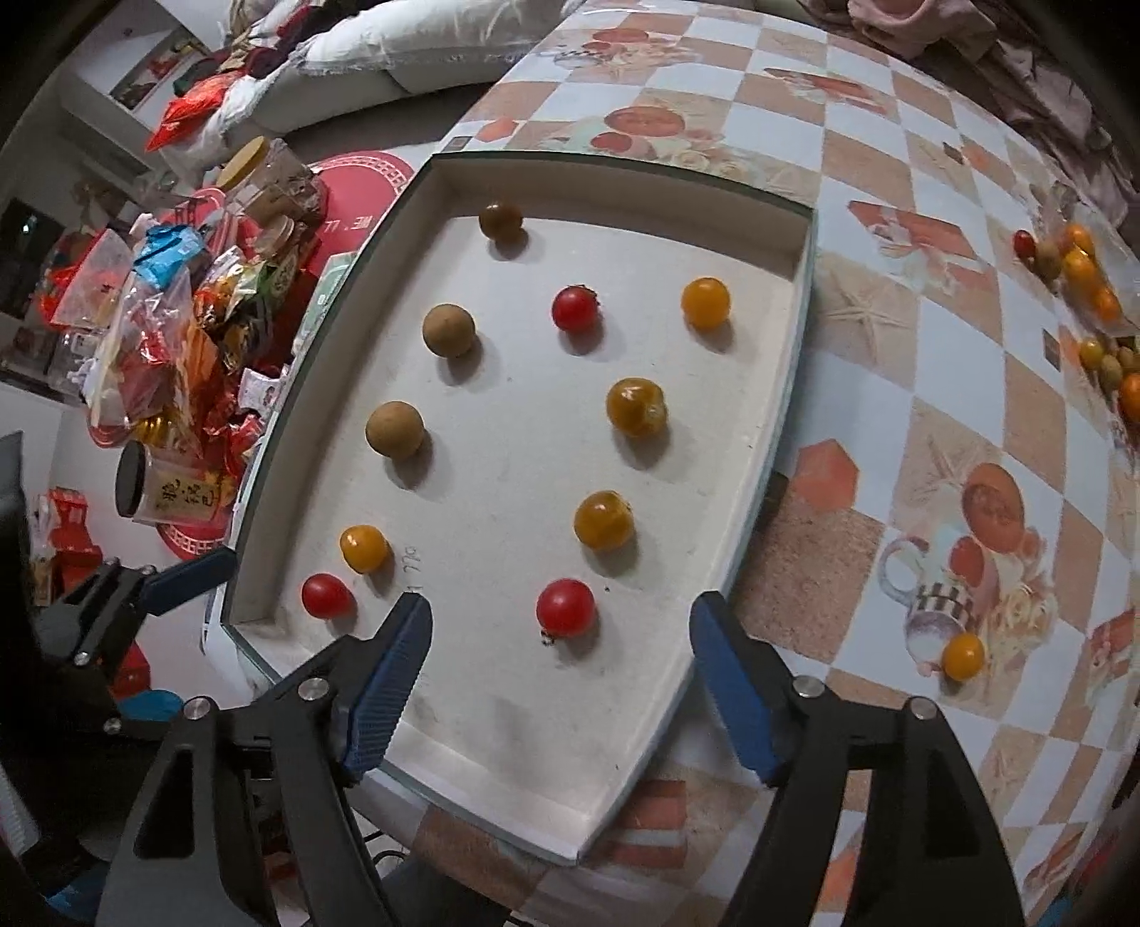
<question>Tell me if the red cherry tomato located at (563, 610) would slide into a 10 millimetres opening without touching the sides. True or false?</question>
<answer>false</answer>
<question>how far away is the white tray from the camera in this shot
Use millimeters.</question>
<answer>164 millimetres</answer>
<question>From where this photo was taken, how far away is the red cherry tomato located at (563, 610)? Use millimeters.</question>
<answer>154 millimetres</answer>
